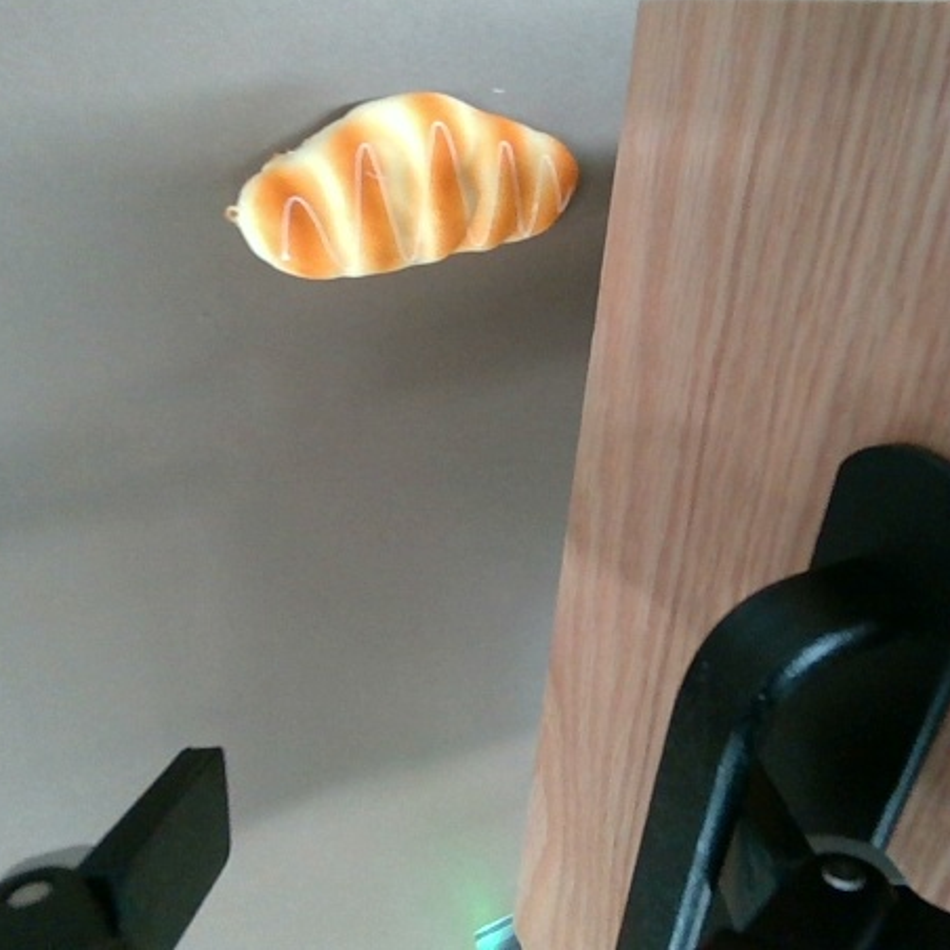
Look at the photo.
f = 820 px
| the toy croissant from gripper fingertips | 20.0 centimetres |
